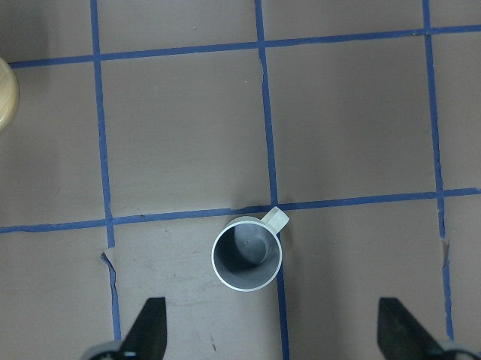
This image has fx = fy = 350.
How long is a straight line from the fingertips to the cup located at [246, 249]?
13.5 inches
